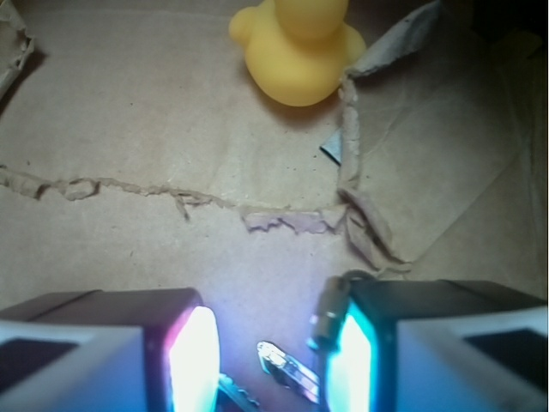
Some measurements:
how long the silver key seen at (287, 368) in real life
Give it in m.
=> 0.017 m.
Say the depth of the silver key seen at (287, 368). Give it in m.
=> 0.063 m.
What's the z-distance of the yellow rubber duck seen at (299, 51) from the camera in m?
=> 0.069 m.
